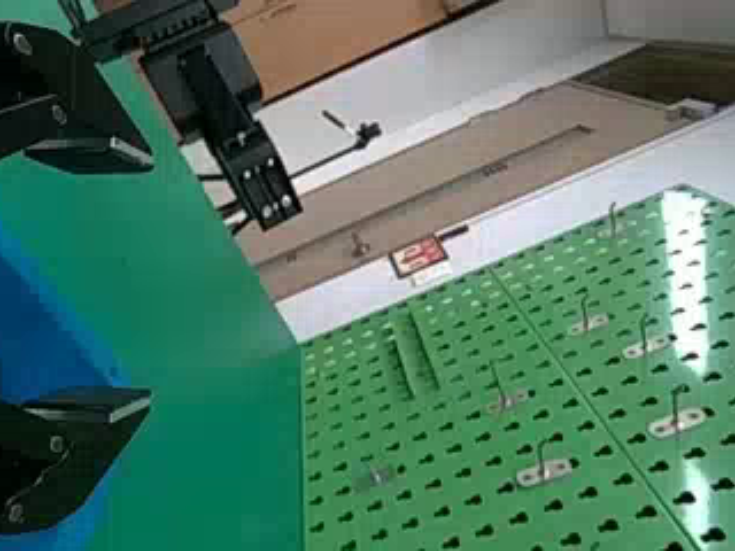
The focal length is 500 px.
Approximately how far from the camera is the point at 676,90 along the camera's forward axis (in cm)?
197.1

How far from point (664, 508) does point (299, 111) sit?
2.677m

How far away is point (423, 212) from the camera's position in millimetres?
1944

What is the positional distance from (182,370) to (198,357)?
59mm

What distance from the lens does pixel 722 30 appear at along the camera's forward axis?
1998 millimetres

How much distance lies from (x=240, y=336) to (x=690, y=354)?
751 mm

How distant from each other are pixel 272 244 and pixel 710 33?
207.0cm

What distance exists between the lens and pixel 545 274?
42.89 inches

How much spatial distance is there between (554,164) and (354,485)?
1480 mm

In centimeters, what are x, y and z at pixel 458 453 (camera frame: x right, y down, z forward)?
(14.6, 28.8, 79.8)

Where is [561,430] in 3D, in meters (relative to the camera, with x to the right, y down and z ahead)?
(0.299, 0.239, 0.762)

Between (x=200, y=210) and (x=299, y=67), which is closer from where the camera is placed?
(x=200, y=210)

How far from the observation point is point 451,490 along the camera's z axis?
750 millimetres

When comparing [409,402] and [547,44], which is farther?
[547,44]

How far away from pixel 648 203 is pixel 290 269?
4.152 ft

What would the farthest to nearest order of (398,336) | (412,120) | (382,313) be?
1. (412,120)
2. (382,313)
3. (398,336)

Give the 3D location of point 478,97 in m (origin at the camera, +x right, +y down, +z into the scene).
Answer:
(0.644, -1.032, 2.883)

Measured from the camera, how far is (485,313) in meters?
1.060

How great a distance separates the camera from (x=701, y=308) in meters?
0.848

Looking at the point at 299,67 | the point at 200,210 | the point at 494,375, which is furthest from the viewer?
the point at 299,67

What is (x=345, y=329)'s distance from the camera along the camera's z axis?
121.7 centimetres

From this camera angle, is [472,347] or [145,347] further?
[472,347]

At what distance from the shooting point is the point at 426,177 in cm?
220.6
